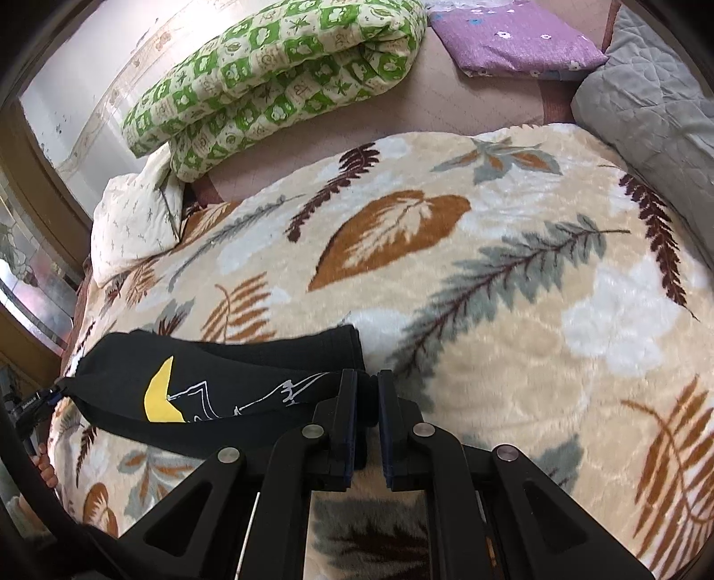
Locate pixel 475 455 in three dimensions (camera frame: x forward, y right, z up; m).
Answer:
(0.070, 0.034, -0.045)

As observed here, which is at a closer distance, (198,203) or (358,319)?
(358,319)

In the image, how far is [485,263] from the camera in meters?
0.195

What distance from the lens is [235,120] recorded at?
31.5cm

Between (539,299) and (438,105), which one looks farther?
(438,105)

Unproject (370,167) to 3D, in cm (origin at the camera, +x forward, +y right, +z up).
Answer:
(35.8, 0.9, 19.9)

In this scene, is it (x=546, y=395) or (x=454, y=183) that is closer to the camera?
(x=546, y=395)

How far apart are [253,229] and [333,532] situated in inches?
14.46

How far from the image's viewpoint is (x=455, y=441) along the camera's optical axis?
2.79 inches

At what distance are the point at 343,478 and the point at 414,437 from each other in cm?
2.4

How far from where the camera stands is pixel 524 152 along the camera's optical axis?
27.2 cm

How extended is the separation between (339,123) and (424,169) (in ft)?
0.577

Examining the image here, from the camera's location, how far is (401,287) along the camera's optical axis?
0.690 ft

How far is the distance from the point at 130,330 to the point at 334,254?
389 mm

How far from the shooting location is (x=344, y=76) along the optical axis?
0.876ft

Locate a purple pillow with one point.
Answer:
(512, 35)

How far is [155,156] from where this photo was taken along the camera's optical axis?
0.447m

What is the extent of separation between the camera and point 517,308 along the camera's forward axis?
0.540 feet

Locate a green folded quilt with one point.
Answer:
(285, 75)

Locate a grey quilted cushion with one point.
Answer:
(646, 89)
